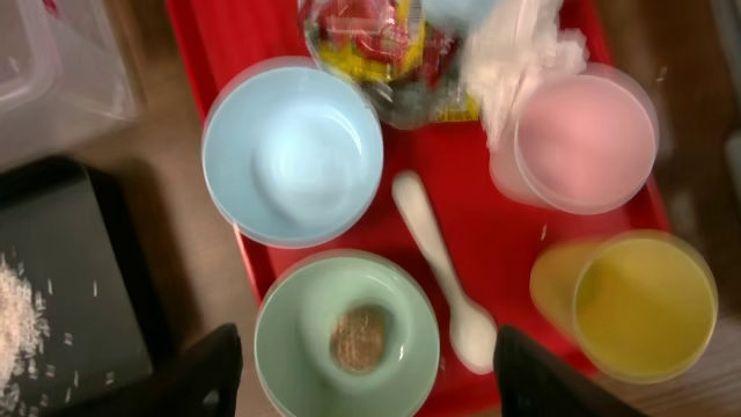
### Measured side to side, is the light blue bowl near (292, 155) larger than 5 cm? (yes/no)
yes

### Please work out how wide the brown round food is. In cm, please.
3.8 cm

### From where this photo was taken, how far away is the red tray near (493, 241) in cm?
28.5 cm

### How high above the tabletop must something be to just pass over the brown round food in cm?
2.9 cm

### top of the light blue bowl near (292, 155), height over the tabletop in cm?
4.8 cm

